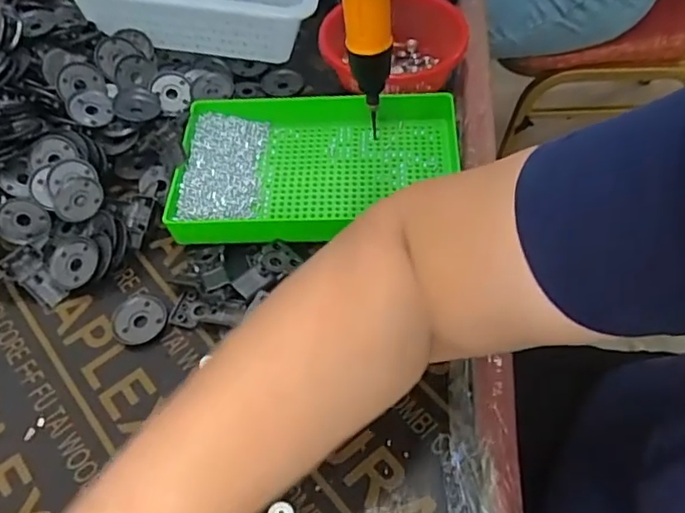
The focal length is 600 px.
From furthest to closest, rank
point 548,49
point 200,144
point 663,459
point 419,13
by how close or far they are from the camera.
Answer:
point 548,49, point 419,13, point 200,144, point 663,459

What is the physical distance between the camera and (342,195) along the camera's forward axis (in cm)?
53.3

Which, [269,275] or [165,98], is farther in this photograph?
[165,98]

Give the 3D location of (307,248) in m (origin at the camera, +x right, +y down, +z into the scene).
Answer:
(-0.030, -0.007, 0.506)

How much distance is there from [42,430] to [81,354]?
0.202ft

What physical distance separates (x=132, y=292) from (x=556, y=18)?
841 mm

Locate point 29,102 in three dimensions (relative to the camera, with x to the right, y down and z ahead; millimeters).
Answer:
(-289, -142, 561)

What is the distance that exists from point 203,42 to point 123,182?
177 millimetres

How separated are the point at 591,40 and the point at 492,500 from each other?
911 millimetres

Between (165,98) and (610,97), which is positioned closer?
(165,98)

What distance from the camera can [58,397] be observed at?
0.449 meters

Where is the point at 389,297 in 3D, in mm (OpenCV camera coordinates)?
(24, 22, 313)

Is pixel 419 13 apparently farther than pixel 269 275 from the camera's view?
Yes

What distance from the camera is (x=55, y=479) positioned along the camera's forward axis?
0.414 metres

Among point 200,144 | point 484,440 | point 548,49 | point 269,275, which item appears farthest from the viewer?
point 548,49

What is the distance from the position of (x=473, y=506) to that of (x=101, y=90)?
1.607 feet

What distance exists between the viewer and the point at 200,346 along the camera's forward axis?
462 mm

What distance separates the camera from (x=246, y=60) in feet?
2.107

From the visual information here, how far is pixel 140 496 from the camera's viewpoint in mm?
248

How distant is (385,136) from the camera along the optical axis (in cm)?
56.0

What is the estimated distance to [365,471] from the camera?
403 mm

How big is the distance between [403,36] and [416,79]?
105mm

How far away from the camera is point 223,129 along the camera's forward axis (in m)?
0.569
